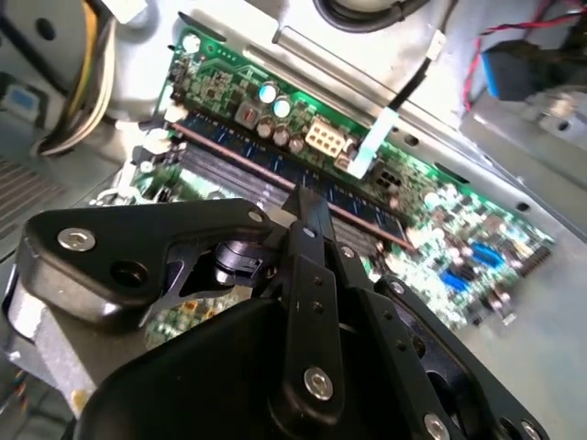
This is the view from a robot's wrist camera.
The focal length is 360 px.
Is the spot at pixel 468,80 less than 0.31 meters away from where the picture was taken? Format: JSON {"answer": true}
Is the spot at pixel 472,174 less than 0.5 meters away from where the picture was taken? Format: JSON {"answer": true}
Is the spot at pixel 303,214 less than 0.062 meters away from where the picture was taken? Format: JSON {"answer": false}
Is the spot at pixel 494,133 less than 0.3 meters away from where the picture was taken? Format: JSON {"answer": true}
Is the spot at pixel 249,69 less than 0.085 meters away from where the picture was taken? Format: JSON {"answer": false}
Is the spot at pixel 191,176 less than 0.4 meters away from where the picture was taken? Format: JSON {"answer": true}
